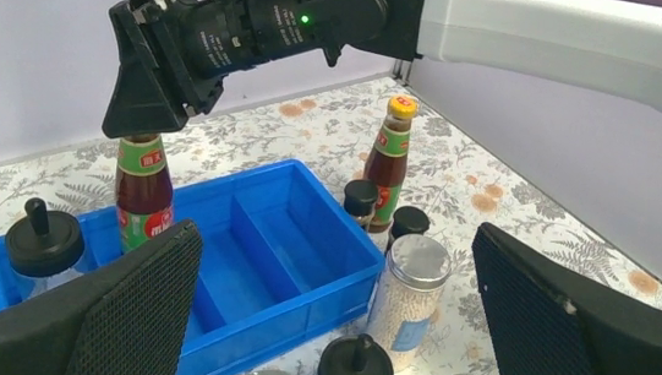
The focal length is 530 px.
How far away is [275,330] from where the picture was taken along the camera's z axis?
51.9cm

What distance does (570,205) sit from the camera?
89.1cm

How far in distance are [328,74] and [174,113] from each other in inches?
24.68

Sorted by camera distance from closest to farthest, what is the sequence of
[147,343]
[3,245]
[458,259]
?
[147,343] < [3,245] < [458,259]

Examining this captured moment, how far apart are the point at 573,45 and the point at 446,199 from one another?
0.492 meters

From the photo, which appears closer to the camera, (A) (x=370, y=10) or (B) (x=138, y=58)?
(A) (x=370, y=10)

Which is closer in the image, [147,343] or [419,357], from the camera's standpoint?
[147,343]

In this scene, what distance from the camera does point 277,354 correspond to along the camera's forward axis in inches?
21.65

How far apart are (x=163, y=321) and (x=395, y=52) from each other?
0.267 m

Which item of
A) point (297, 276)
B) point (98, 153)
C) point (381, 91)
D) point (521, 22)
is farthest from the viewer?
point (381, 91)

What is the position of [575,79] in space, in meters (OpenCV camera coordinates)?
(0.153, -0.067, 0.319)

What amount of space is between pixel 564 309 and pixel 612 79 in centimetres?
27.1

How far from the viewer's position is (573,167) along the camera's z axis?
0.861 metres

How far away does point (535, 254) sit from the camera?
0.369ft

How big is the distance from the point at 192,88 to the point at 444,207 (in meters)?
0.477

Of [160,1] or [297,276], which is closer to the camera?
[160,1]

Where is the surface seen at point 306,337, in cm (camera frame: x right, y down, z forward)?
(-2.5, 15.7, 56.3)

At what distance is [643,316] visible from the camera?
8.1 centimetres

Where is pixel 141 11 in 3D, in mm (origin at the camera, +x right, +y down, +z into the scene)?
(-132, -122, 363)

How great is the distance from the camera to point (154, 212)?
1.629 ft

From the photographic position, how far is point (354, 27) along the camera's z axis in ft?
1.114

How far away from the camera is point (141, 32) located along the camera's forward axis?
369 millimetres

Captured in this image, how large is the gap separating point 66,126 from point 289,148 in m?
0.321
